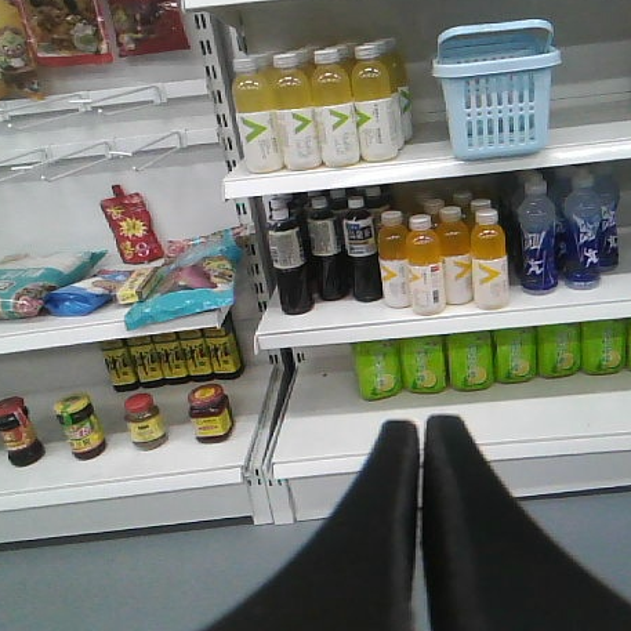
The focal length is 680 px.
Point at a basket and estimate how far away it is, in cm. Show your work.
Location: (497, 87)
Edge pixels: (492, 24), (505, 156)
Size in the image = √((505 - 492)² + (156 - 24)²) = 133 px
Real size ≈ 20.1 cm
Distance = focal length × real size / size in the image = 680 × 20.1 / 133 = 102.8 cm
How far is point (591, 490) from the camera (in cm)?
138.6
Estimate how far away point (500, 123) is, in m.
1.09
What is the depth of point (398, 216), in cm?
126.7
